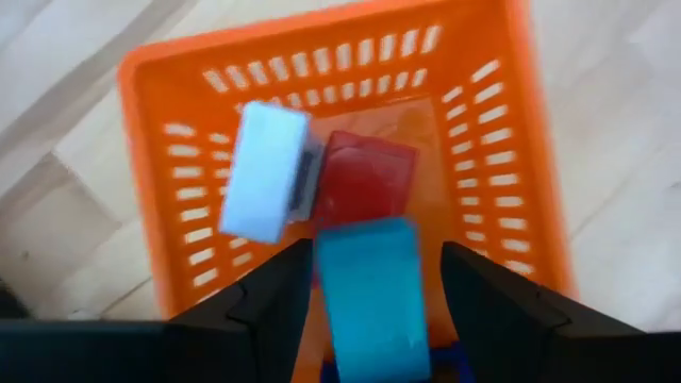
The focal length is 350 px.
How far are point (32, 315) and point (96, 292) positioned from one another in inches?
1.15

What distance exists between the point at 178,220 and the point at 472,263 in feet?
0.28

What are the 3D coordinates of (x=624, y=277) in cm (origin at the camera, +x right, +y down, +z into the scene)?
(12.2, 3.6, 14.8)

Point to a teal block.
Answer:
(370, 289)

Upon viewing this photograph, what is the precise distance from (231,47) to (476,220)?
103mm

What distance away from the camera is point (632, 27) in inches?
5.71

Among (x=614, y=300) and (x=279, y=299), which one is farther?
(x=614, y=300)

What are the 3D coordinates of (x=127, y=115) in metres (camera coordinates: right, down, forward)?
(-0.060, -0.022, 0.094)

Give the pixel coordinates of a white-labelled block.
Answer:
[266, 170]

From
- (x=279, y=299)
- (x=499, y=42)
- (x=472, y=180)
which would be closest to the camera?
(x=279, y=299)

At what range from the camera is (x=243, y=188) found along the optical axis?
0.09 meters

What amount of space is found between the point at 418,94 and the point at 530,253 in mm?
77

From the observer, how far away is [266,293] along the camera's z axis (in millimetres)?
70

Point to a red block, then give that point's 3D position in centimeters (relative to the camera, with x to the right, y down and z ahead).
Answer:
(365, 181), at (0.8, -0.5, 12.2)

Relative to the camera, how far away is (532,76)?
0.09 metres

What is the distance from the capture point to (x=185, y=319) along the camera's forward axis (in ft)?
0.19

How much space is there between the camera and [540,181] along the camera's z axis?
0.315 ft

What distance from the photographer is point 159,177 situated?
3.93 inches

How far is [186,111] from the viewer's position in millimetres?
111

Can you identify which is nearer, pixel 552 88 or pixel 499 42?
pixel 499 42
